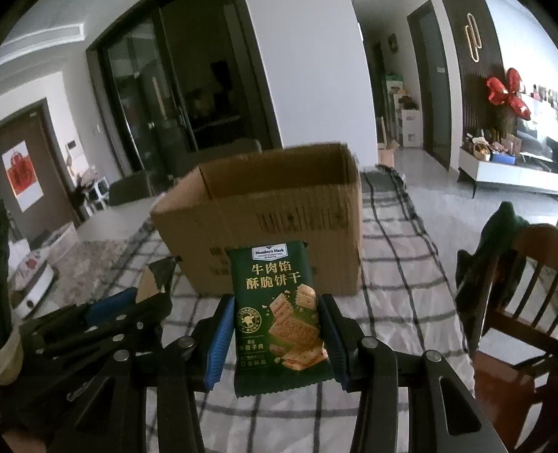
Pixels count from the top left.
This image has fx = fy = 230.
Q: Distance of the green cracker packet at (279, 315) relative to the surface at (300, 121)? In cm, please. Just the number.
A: 132.6
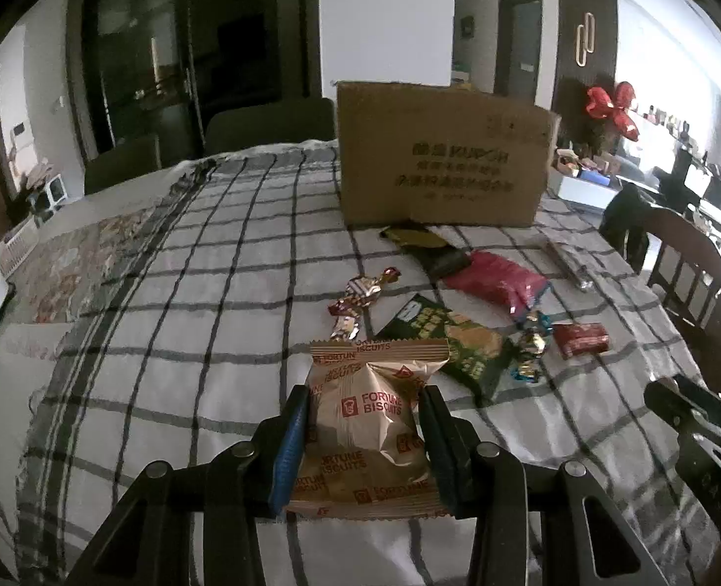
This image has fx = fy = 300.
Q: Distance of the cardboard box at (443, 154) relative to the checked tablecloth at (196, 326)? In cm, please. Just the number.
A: 26.5
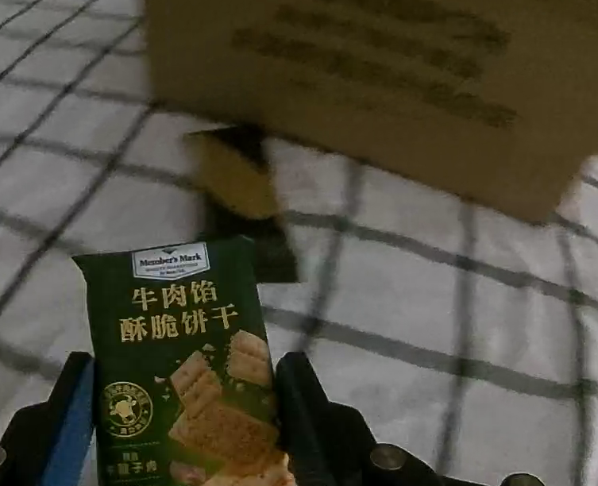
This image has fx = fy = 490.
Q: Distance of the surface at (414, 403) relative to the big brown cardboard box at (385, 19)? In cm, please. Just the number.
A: 14.5
